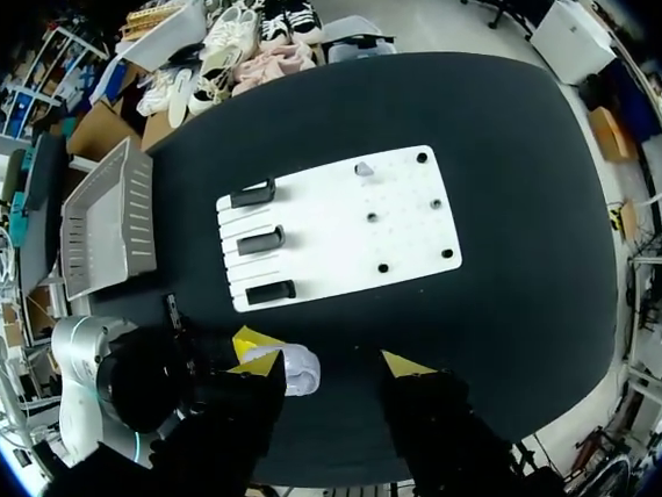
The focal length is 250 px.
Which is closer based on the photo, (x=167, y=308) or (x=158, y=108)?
(x=167, y=308)

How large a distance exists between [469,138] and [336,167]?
7.63 inches

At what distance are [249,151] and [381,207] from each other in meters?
0.204

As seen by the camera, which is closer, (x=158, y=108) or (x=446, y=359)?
(x=446, y=359)

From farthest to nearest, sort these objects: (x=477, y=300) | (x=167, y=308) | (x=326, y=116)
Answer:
(x=167, y=308) > (x=326, y=116) > (x=477, y=300)

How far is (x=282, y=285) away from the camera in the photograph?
27.6cm

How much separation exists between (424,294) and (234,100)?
414 mm

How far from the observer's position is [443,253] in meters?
0.267

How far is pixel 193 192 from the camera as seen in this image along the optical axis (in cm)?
33.5

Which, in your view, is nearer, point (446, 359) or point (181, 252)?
point (446, 359)

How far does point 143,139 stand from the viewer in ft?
2.166

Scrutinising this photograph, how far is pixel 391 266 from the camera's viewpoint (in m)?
0.280

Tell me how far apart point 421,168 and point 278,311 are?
0.257 metres

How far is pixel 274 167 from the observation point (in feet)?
1.031

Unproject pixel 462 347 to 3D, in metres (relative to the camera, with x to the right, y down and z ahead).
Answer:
(0.173, 0.128, 0.269)

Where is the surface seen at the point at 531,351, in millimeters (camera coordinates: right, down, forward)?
(300, 148, 250)

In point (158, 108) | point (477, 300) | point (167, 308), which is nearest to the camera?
point (477, 300)

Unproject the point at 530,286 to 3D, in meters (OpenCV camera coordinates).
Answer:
(0.278, 0.048, 0.256)

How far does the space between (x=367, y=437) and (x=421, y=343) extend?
17.1 centimetres

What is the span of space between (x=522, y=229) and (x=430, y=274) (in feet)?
0.509

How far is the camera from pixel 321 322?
29.7cm

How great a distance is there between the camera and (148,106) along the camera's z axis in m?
0.615

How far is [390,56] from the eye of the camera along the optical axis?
297mm
